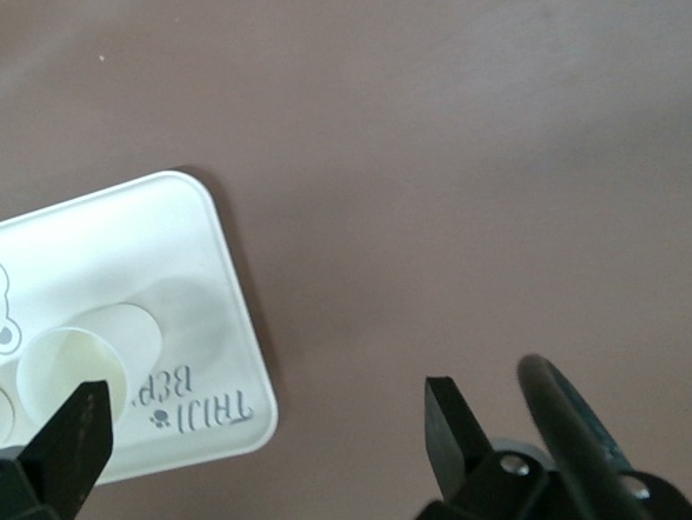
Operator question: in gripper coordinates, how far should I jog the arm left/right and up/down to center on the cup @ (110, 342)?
left by 10.9 cm, down by 5.5 cm
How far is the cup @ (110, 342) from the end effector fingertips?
about 20.9 cm
